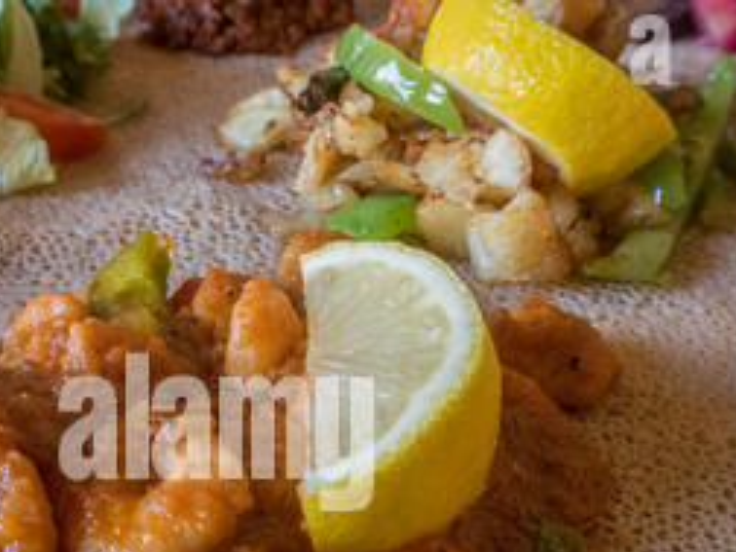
Q: If you stretched a string from the lemon wedge at [404, 389] straight to the green bell pepper slice at [398, 77], how long would it be? Measure in centimeters.
A: ~13.4 centimetres
Q: Has the green bell pepper slice at [398, 77] got more than 18 centimetres of space between it and the camera? Yes or no?
A: yes
Q: Of the two, the lemon wedge at [404, 389] and pixel [451, 194], which one is farther back?
A: pixel [451, 194]
Q: So how much further back is pixel [252, 36] than pixel [521, 121], then? Measure in centimeters.
A: ~11.9 centimetres
Q: Pixel [153, 468]: less than 50 centimetres from camera? Yes or no?
A: yes
Q: Kindly provide the distance between pixel [153, 468] and pixel [521, 121]. Measure in centimeters.
A: ~13.7 centimetres
Q: Find the distance between pixel [252, 36] and pixel [451, 194]. Measure in centimeters.
A: ~12.9 centimetres
